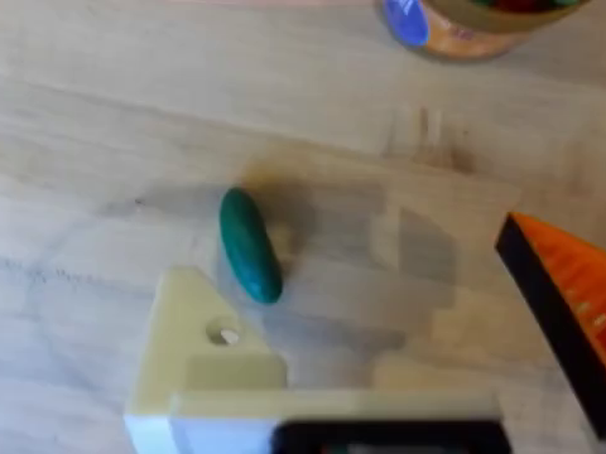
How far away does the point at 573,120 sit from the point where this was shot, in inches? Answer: 15.7 inches
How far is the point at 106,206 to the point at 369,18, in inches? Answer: 10.6 inches
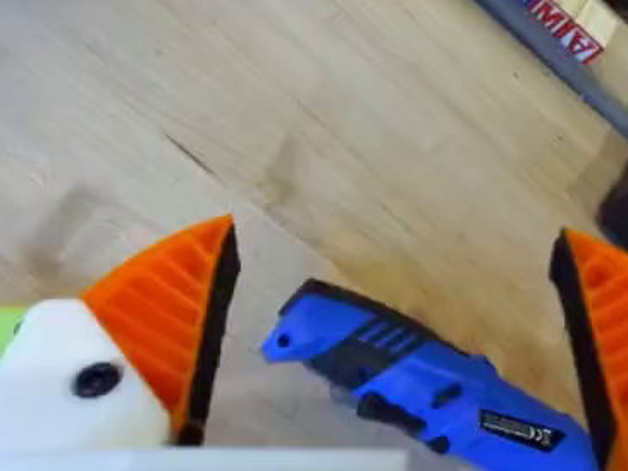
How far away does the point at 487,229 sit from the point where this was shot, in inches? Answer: 15.1 inches
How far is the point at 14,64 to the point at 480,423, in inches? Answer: 11.1 inches
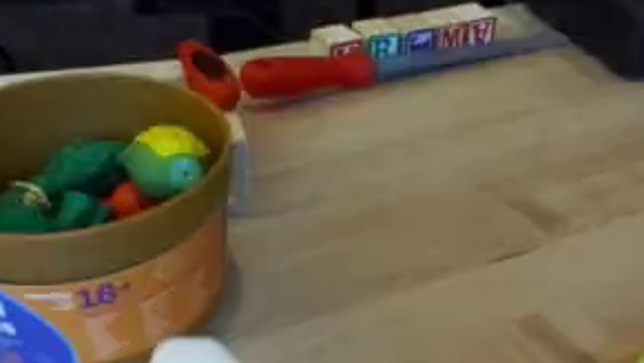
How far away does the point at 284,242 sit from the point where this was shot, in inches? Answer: 18.5 inches
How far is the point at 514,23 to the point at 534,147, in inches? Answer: 8.8 inches
